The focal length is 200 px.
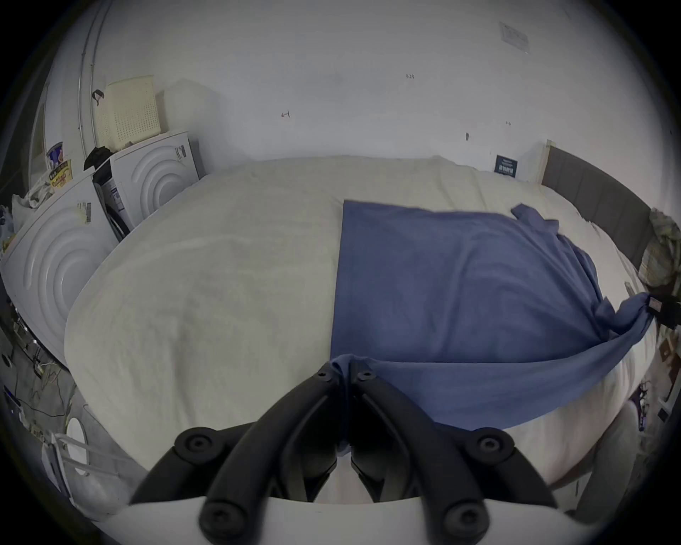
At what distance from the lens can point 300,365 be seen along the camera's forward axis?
185 mm

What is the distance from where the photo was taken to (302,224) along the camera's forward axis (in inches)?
14.56

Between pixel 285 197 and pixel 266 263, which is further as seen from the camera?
pixel 285 197

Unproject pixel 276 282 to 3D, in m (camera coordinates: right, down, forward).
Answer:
(-0.088, 0.013, 0.267)

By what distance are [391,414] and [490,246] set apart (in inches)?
14.31

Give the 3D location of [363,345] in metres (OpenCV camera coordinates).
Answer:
(0.023, 0.074, 0.198)

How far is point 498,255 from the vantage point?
0.283 meters

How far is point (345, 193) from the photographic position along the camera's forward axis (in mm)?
470

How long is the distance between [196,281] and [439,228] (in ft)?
1.400

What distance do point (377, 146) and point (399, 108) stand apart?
0.243 metres

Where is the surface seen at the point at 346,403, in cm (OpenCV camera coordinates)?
(0.3, 6.4, 8.6)

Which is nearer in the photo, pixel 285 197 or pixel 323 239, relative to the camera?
pixel 323 239

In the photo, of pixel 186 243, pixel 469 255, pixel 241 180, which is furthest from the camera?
pixel 241 180

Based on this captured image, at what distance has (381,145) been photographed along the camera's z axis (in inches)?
35.92

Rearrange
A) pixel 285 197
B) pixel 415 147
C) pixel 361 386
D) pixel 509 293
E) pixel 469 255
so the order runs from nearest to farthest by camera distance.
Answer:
1. pixel 361 386
2. pixel 509 293
3. pixel 469 255
4. pixel 285 197
5. pixel 415 147

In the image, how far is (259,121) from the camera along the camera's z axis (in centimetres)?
85.4

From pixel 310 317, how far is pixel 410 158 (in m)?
1.043

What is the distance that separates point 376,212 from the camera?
38.1 centimetres

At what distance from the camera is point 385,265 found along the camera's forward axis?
278mm

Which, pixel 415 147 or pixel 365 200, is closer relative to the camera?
pixel 365 200

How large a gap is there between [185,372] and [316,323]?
169mm

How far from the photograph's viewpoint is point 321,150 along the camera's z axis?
96.2 centimetres

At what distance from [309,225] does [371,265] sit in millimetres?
153
